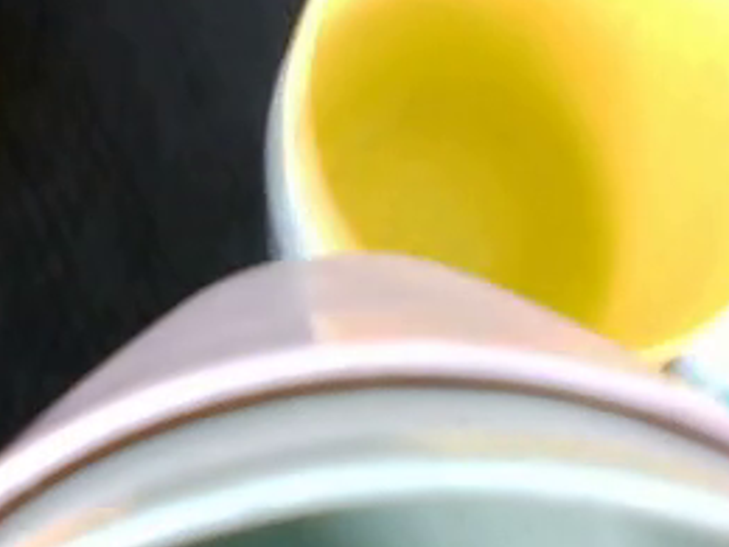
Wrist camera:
How much is the distance from the spot at pixel (99, 166) to the spot at pixel (65, 200) in metres?
0.010 metres
Say the depth of the spot at pixel (284, 4).
Options: 0.507 metres | 0.359 metres
0.359 metres
Where along the depth axis is the spot at pixel (23, 408), counting from the camera?
Options: 0.332 metres | 0.201 metres
0.332 metres
From this vantage point, how far off is the spot at pixel (127, 200)?
Options: 0.343 metres | 0.711 metres | 0.165 metres | 1.474 metres
0.343 metres
How far is the spot at pixel (494, 228) from where the picture was taken?
Options: 0.338 metres | 0.225 metres | 0.149 metres
0.338 metres
